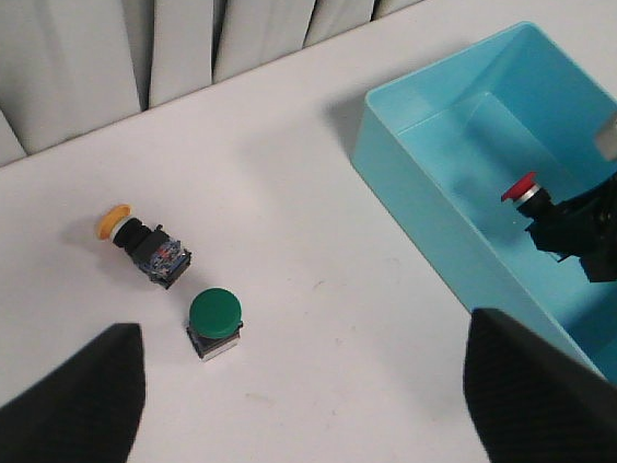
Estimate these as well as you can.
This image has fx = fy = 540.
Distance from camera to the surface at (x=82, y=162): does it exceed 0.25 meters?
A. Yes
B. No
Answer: A. Yes
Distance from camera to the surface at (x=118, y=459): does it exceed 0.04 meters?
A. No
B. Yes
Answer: B. Yes
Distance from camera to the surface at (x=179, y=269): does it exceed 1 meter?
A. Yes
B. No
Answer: B. No
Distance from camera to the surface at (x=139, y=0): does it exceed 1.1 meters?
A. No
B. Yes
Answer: A. No
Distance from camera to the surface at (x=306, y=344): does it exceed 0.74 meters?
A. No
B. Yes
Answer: A. No
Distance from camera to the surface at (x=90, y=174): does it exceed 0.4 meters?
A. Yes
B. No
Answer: A. Yes
